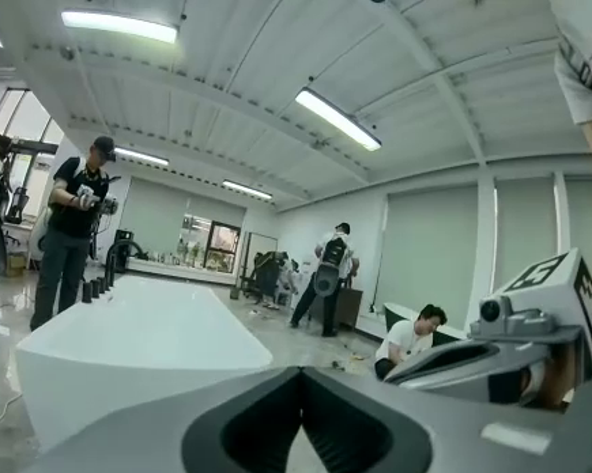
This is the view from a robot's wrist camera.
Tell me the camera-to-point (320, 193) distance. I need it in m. 4.60 metres
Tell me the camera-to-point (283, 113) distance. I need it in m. 2.53 metres
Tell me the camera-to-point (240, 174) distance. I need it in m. 4.22 metres
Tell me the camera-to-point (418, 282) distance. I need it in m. 2.65 metres
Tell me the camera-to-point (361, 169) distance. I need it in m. 3.39 metres
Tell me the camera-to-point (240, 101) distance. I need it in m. 2.34 metres
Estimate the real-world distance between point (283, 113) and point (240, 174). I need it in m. 1.98 metres
